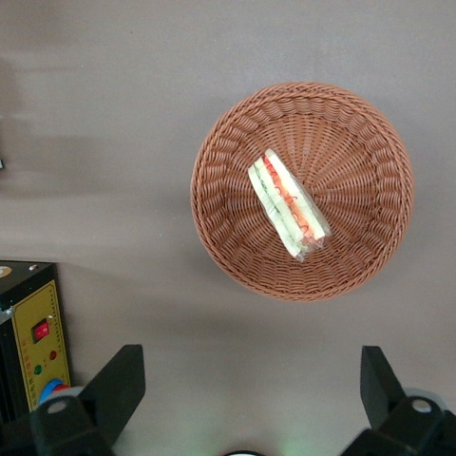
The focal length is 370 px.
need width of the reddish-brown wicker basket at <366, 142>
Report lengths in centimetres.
29.2 cm
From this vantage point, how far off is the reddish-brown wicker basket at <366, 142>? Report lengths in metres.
0.501 m
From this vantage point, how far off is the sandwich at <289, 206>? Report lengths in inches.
17.8 in
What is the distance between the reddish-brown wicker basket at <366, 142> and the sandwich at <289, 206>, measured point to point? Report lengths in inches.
5.8 in
